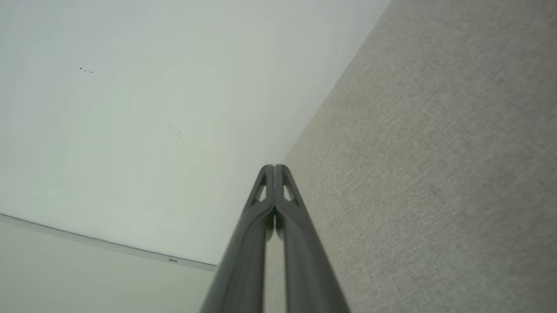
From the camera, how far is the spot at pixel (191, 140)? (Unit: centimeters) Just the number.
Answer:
66.4
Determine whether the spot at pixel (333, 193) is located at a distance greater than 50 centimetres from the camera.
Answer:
No.
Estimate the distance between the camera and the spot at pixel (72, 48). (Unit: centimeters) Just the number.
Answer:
52.7
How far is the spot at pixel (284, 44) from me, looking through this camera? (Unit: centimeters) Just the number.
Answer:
52.1
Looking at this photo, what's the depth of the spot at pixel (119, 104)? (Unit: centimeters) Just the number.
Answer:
60.3
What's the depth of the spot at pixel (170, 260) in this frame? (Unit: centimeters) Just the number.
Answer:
105.4
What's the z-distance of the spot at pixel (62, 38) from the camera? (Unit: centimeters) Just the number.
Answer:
51.6
